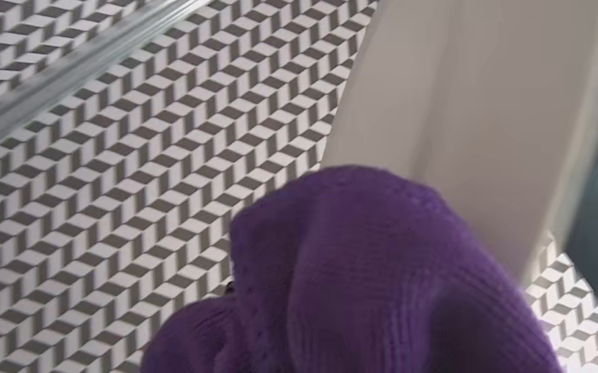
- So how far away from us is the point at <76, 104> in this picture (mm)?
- 707 millimetres.
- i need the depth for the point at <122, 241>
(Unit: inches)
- 27.1 inches.
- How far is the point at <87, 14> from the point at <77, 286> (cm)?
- 35.8 centimetres.
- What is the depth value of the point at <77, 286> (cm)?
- 67.2 centimetres.
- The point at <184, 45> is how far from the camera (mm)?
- 734 millimetres.
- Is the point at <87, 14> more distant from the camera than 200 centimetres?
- No.
